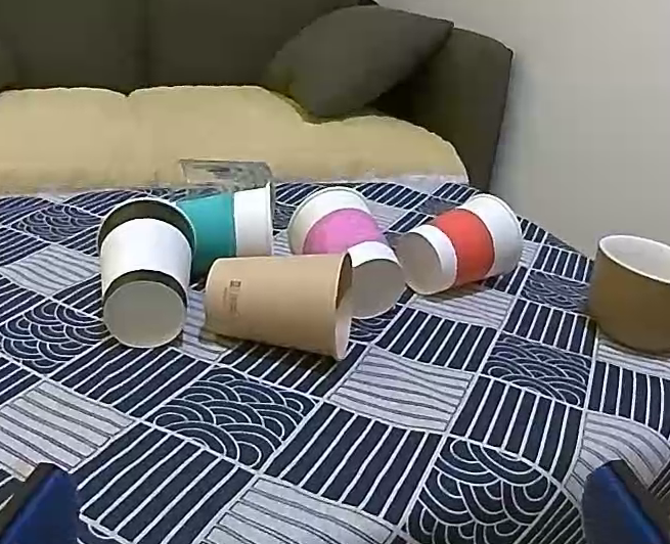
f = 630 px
Could you figure out which of the spot at (562, 438) and the spot at (303, 143) is farther away? Format: JSON
Answer:
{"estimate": "spot at (303, 143)"}
Point to the patterned tablecloth. Format: JSON
Answer:
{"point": [230, 469]}
Give me the direct distance from the spot at (507, 493) to the brown mug @ (650, 292). Answer in centimeters. Format: JSON
Answer:
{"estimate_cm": 21.3}
Find a black-banded cup and give the pixel. Format: JSON
Answer:
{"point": [145, 277]}
